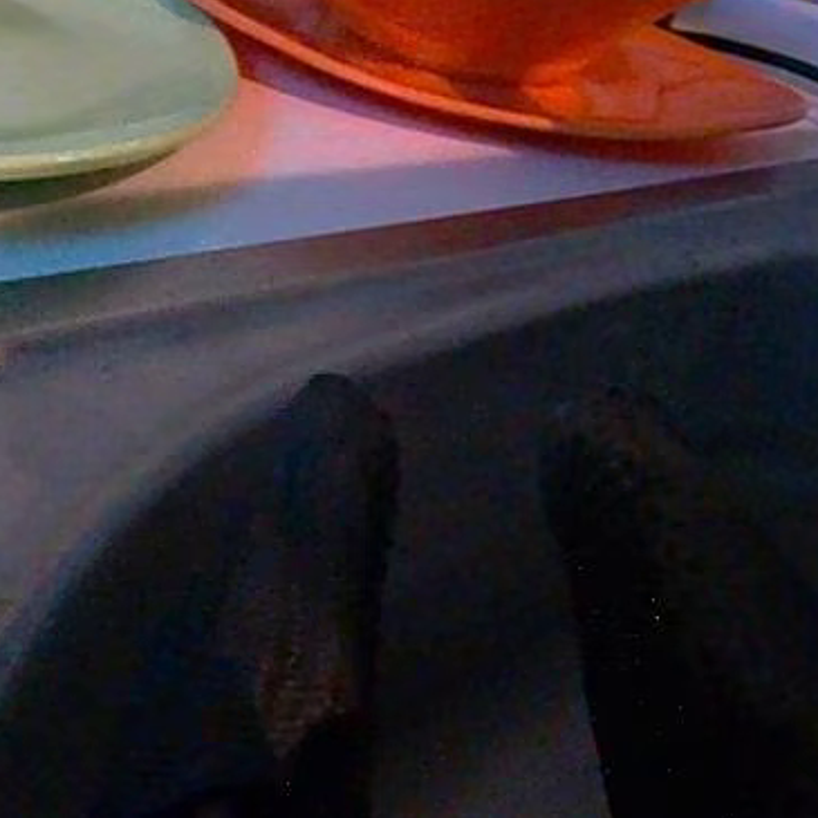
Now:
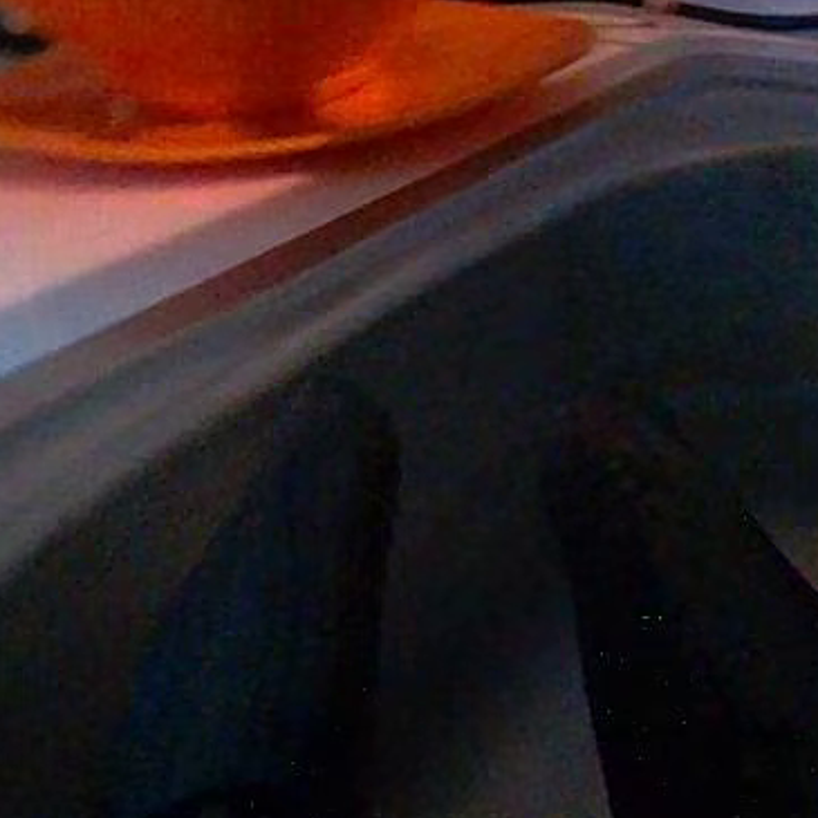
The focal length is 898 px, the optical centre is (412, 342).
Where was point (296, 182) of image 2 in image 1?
[494, 153]
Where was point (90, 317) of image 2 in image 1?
[293, 217]
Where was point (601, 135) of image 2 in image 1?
[788, 203]
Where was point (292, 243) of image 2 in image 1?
[491, 210]
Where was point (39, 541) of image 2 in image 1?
[239, 415]
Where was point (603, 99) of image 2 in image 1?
[793, 169]
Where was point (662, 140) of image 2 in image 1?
out of view
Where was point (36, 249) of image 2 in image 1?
[241, 136]
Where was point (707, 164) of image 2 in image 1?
out of view
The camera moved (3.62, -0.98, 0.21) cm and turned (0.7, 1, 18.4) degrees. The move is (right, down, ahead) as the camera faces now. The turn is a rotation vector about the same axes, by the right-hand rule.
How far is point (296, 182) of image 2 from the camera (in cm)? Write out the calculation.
Same point in image 1: (494, 153)
Lens distortion: small
With the camera's turn undone = (494, 153) rotated by (-0.7, -1, -18.4) degrees = (416, 151)
Disparity in x = 416 - 296 = 120 px
Pixels from centre = 416 - 412 = 4 px
Depth = (focal length × move right - pixels from centre × move ahead) / disparity = (898 × 3.62 - 4 × 0.21) / 120 = (3250.76 - 0.84) / 120 = 3249.92 / 120 = 27.1 cm
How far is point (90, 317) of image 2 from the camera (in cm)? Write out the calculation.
Same point in image 1: (293, 217)
Lens distortion: small
With the camera's turn undone = (293, 217) rotated by (-0.7, -1, -18.4) degrees = (246, 274)
Disparity in x = 246 - 90 = 156 px
Pixels from centre = 246 - 412 = -166 px
Depth = (focal length × move right - pixels from centre × move ahead) / disparity = (898 × 3.62 - (-166) × 0.21) / 156 = (3250.76 - (-34.86)) / 156 = 3285.62 / 156 = 21.1 cm
